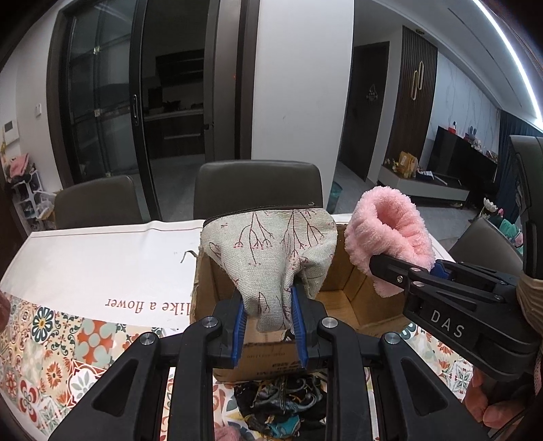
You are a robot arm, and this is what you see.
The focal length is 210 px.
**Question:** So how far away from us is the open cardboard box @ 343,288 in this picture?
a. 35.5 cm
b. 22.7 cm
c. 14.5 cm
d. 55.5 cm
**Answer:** a. 35.5 cm

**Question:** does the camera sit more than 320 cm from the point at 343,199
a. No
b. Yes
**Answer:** a. No

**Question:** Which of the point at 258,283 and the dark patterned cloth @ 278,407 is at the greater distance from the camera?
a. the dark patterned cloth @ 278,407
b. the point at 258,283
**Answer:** a. the dark patterned cloth @ 278,407

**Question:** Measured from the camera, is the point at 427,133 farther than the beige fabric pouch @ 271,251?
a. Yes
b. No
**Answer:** a. Yes

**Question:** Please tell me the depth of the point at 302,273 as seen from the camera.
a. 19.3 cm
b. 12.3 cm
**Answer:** b. 12.3 cm

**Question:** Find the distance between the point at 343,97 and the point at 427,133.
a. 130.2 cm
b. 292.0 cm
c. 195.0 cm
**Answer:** c. 195.0 cm

